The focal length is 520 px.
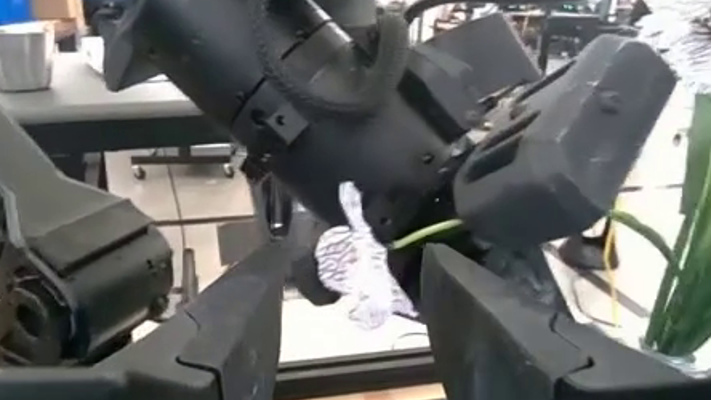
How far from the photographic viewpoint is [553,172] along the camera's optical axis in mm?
113

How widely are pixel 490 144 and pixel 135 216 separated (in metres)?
0.227

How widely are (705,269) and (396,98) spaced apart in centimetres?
13.0

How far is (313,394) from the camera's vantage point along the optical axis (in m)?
0.355

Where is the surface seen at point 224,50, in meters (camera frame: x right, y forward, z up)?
(-0.043, 0.165, 0.049)

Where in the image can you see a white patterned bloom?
(357, 271)

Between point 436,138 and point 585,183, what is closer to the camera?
point 585,183

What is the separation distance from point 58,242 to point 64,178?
4.5cm

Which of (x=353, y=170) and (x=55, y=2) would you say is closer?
(x=353, y=170)

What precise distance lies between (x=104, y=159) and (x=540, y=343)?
2.243 feet

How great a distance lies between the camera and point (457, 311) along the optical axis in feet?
0.284

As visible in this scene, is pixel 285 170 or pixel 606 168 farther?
pixel 285 170

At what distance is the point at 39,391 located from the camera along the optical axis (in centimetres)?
3.3

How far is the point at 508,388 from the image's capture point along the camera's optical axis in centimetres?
7.2

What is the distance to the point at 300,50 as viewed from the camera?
0.163 m

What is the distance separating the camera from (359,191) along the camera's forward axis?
17.0 cm

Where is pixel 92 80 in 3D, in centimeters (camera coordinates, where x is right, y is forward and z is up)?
(-38.0, 70.7, 17.2)

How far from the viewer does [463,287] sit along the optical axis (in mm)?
85
